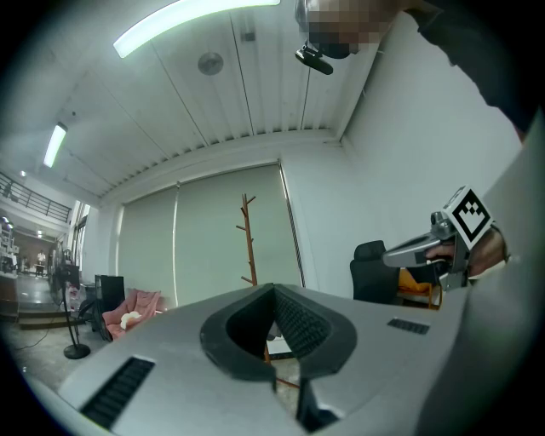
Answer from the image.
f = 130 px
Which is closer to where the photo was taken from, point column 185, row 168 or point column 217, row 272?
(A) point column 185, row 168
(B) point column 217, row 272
(B)
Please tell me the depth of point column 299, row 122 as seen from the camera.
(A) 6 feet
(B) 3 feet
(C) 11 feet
(A)
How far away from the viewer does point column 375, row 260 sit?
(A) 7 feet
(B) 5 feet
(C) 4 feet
(C)
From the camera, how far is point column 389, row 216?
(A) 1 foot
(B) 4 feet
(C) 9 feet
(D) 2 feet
(B)
